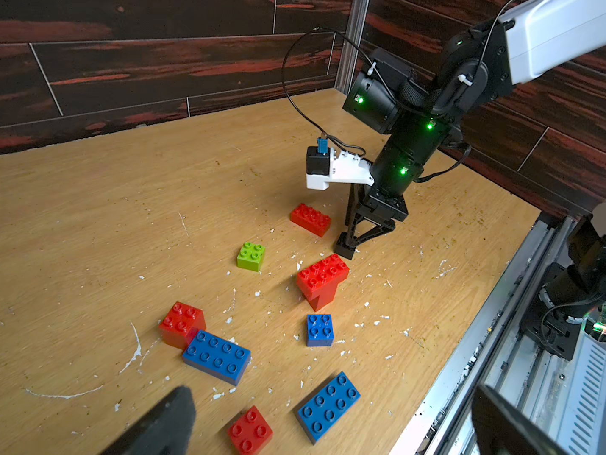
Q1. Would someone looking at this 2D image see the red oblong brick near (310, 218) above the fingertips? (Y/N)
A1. Y

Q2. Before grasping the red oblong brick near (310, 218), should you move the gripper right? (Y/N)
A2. N

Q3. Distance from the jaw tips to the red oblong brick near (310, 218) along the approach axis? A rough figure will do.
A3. Approximately 37cm

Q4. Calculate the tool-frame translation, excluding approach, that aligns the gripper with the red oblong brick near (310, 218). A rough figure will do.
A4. Left by 2cm / down by 10cm

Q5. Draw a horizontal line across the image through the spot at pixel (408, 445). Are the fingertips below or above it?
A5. Above

